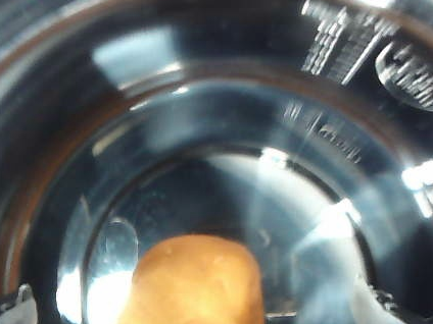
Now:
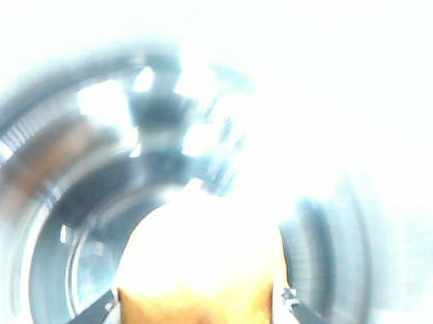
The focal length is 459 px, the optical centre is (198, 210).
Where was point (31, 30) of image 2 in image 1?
out of view
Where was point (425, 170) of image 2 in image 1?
out of view
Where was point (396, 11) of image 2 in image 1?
out of view
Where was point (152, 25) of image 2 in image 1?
out of view
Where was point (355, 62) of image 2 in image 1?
out of view
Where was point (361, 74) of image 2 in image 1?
out of view
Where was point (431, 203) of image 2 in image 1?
out of view
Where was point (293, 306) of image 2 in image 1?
on the gripper
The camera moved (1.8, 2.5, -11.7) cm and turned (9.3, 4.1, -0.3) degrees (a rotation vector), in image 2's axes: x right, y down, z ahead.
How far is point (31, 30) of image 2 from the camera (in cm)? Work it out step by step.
Match in image 1: out of view, so can't triangulate
Depth ~ 39.7 cm
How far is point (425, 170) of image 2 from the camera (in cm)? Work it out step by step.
Match in image 1: out of view, so can't triangulate
Depth ~ 37.0 cm
